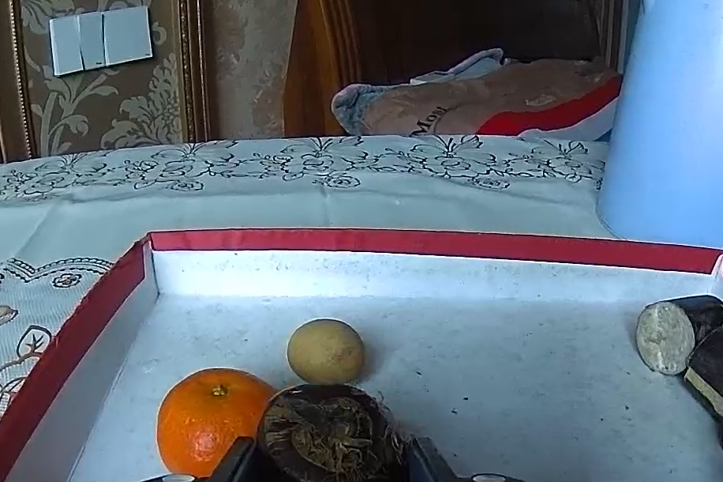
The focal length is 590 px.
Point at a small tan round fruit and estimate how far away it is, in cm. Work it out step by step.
Location: (323, 352)
Endpoints: (286, 352), (364, 352)
Apparent span = 364 - 286 = 78 px
True span ~ 3.0 cm
Depth = focal length * true span / apparent span = 590 * 3.0 / 78 = 22.7 cm
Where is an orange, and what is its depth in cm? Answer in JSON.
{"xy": [209, 409], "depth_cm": 17.3}
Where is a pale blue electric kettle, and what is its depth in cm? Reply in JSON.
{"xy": [713, 141], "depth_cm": 30.7}
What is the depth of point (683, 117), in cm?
31.4
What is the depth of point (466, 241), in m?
0.285
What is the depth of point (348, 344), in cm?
22.6
